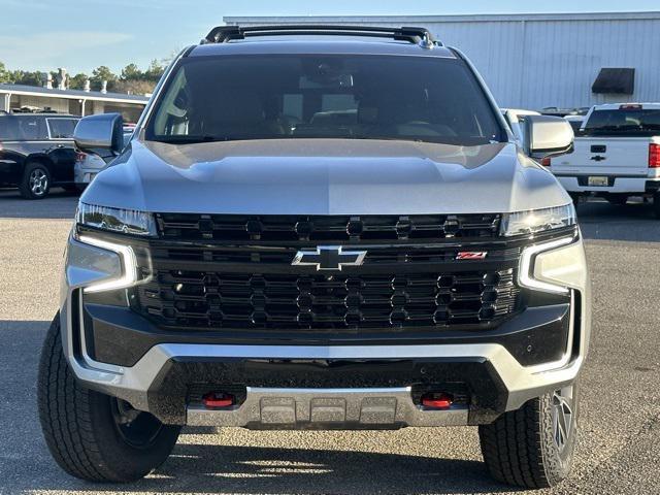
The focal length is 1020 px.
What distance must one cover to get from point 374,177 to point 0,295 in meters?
6.12

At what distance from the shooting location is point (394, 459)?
186 inches

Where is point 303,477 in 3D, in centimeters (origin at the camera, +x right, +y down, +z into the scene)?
(-12, 101, 446)

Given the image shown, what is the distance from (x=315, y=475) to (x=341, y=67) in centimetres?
217

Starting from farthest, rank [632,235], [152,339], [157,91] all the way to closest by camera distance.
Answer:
[632,235] → [157,91] → [152,339]

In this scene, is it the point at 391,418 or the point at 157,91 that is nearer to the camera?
the point at 391,418

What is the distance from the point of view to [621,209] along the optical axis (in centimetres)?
1880

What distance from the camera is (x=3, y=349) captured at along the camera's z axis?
684 centimetres

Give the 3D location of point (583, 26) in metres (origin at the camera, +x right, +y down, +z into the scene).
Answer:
(9.17, -8.01, 36.88)

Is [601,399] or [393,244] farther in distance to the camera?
[601,399]

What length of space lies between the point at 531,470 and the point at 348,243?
1.30 metres

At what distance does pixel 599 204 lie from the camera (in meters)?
20.1

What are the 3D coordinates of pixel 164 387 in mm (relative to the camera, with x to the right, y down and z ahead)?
(-592, 500, 3643)

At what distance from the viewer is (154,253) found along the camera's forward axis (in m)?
3.66

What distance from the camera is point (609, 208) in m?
19.1

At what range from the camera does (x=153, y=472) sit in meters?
4.48

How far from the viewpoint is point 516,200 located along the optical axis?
377 centimetres

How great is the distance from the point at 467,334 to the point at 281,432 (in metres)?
1.72

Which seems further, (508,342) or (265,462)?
(265,462)

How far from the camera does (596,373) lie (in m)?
6.41

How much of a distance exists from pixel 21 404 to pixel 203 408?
7.12 ft

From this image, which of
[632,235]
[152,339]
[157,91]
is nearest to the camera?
[152,339]

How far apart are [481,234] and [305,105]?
1774 millimetres
